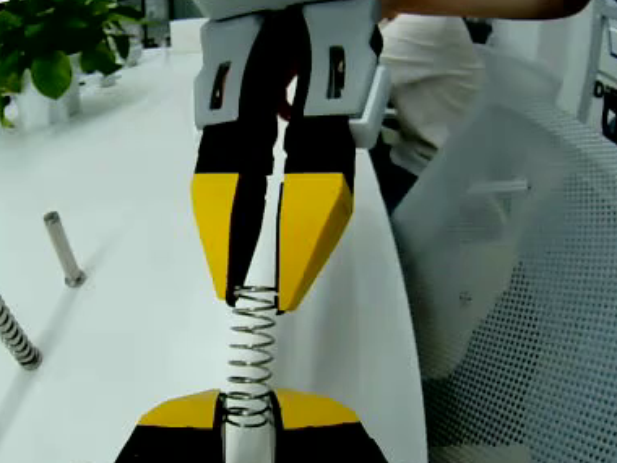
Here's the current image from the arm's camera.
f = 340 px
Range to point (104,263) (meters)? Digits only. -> 0.233
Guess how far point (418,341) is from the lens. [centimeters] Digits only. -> 23.6
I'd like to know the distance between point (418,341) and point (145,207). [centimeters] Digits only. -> 26.7
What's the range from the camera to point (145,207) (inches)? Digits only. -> 11.9
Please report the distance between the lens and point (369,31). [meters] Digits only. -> 0.121
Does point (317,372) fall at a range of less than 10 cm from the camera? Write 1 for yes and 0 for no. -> 0
